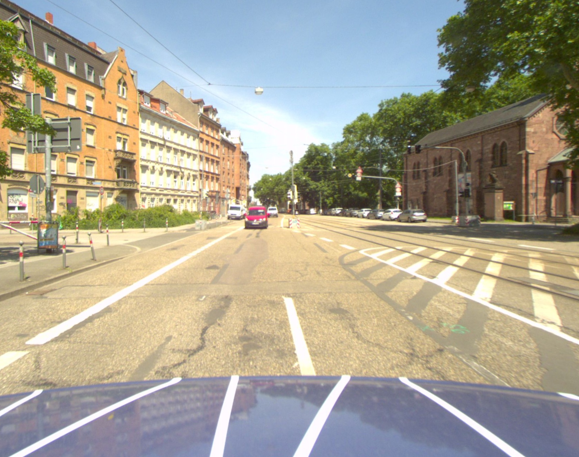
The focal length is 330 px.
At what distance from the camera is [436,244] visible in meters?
13.9

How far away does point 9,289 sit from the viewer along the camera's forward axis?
614 cm

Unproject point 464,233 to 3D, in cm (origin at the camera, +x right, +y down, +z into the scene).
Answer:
(907, 20, 1952)

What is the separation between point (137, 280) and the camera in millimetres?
7734

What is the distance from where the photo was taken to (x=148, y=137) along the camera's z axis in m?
39.9

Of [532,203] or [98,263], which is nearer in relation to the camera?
[98,263]

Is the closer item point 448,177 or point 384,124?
point 448,177

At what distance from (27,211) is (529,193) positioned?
44929 millimetres

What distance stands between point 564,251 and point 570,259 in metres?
1.92

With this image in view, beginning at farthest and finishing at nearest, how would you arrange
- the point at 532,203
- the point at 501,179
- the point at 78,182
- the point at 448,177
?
the point at 448,177 → the point at 501,179 → the point at 532,203 → the point at 78,182

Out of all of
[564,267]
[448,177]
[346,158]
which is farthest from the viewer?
[346,158]

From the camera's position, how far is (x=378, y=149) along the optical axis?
2594 inches

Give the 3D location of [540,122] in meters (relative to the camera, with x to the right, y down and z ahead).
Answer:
(22.52, -9.95, 34.32)

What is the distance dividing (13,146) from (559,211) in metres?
49.1

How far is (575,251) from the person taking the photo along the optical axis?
12.5m

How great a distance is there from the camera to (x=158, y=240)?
54.9ft

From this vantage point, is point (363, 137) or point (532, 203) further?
point (363, 137)

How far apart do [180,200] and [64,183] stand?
20.2m

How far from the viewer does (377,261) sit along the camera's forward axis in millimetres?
9611

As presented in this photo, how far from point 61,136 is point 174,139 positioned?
37489mm

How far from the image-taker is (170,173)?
45117mm

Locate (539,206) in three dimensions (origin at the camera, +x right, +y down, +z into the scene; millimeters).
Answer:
(22625, -2134, 34929)

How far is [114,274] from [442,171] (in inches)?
1760
